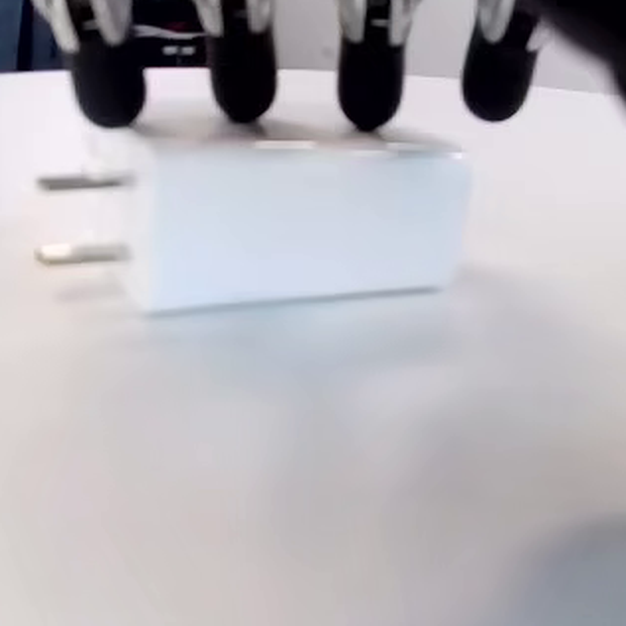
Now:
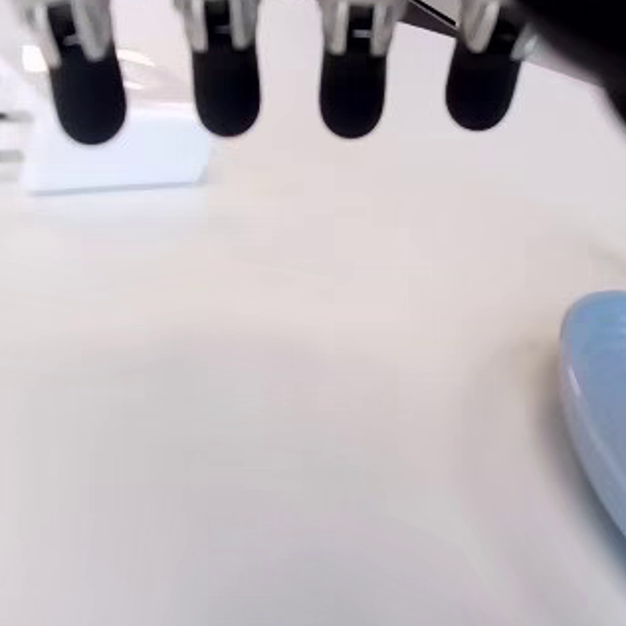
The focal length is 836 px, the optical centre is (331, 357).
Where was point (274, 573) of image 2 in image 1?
out of view
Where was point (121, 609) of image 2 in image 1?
out of view
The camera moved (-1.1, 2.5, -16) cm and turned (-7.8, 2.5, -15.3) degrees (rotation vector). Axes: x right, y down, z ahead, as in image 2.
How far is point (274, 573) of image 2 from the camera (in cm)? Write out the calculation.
Match in image 1: out of view, so can't triangulate
Depth ≈ 15.1 cm
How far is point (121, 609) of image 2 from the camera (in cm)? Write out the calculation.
Match in image 1: out of view, so can't triangulate
Depth ≈ 13.2 cm
